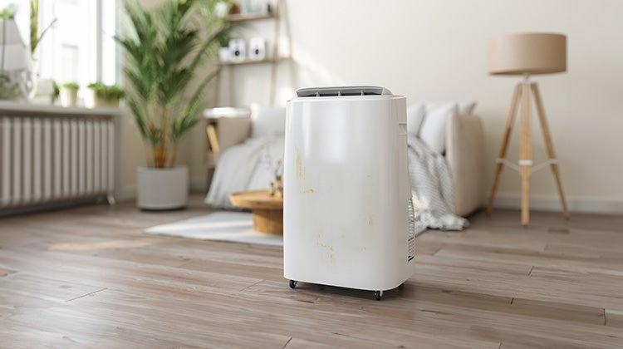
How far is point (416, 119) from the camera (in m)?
3.58
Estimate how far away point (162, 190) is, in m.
3.70
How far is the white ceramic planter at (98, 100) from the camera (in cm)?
386.1
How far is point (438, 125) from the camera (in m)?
3.41
